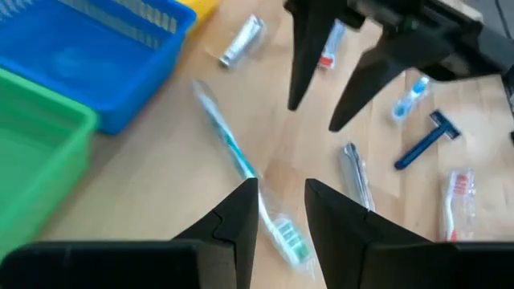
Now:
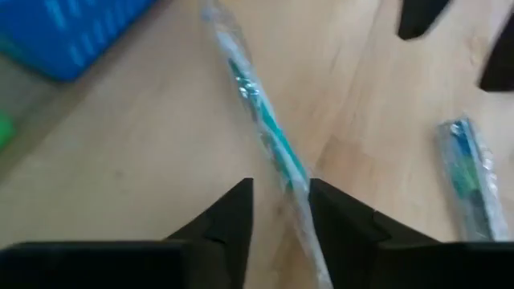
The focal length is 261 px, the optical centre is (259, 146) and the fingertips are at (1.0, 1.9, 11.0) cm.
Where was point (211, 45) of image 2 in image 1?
[196, 105]
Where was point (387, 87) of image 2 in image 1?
[306, 126]
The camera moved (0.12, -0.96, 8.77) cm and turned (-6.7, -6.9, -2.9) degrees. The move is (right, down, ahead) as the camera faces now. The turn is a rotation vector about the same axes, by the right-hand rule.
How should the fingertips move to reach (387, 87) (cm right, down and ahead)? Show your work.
Same point in image 1: (306, 126)
Lens distortion: small
Without the rotation = (306, 126) rotated by (6.7, 6.9, 2.9) degrees = (342, 97)
Shift in x = 342 - 387 = -45 px
Pixels from centre = 342 - 259 = 83 px
Depth = (focal length × move right - pixels from centre × move ahead) / shift = (261 × 0.12 - 83 × 8.77) / (-45) = (31.32 - 727.91) / (-45) = -696.59 / (-45) = 15.5 cm
Right of the camera = (x - centre x) × depth / focal length = (387 - 259) × 15.5 / 261 = 7.6 cm
Down from the camera = (y - centre y) × depth / focal length = (87 - 146) × 15.5 / 261 = -3.5 cm
From the fingertips = (right, down, depth) - fingertips = (7.6, -3.5, 15.5) - (1.0, 1.9, 11.0) = (6.6, -5.4, 4.5) cm
Would closing now pinch that exact spot? no
